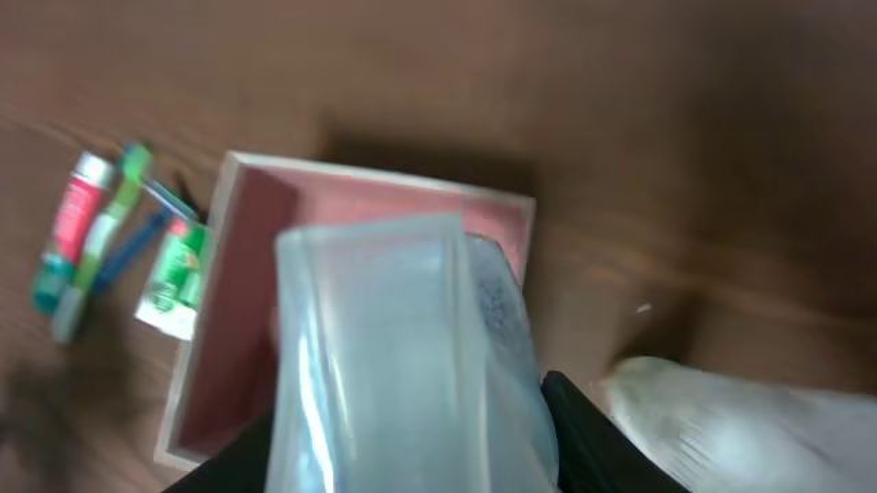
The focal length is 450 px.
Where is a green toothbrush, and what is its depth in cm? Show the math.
Pixel: (134, 165)
Edges: (57, 340), (143, 147)
Apparent size = sqrt((143 - 57)^2 + (340 - 147)^2) = 211 px
Real size: about 18.6 cm
Distance = focal length * real size / apparent size = 450 * 18.6 / 211 = 39.7 cm
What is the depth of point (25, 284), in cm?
40.3
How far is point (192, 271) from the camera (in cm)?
34.3
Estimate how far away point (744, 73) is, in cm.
32.0
